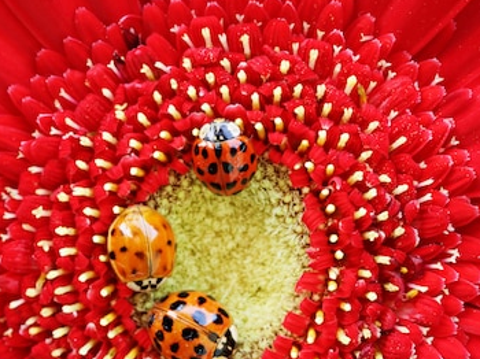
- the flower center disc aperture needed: 1.4 centimeters
